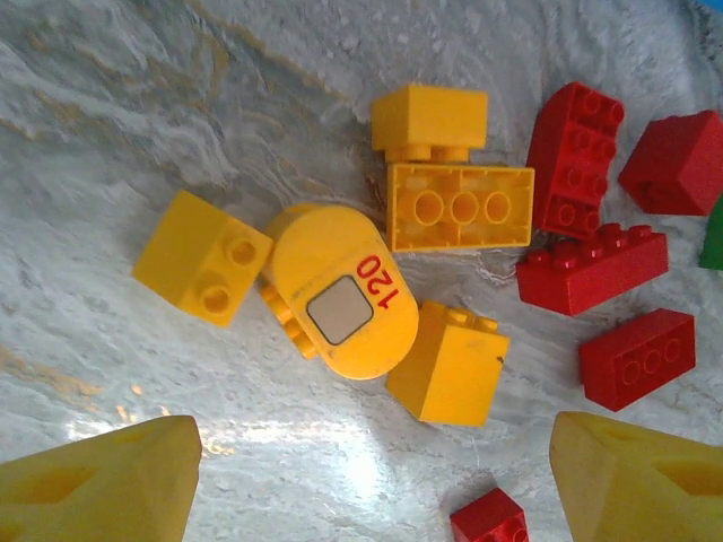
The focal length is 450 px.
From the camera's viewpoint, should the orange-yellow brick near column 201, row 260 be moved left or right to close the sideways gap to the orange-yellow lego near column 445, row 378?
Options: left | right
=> right
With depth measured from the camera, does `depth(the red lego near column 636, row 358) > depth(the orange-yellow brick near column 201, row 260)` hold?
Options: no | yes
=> yes
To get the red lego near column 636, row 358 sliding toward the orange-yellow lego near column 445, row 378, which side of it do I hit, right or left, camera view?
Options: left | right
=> right
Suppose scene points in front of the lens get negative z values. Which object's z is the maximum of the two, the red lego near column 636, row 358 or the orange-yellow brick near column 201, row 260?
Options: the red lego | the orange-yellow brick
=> the orange-yellow brick
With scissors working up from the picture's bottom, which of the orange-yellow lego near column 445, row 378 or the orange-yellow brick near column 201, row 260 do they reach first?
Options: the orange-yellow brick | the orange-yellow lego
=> the orange-yellow lego
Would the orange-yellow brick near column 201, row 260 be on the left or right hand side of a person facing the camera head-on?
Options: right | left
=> right
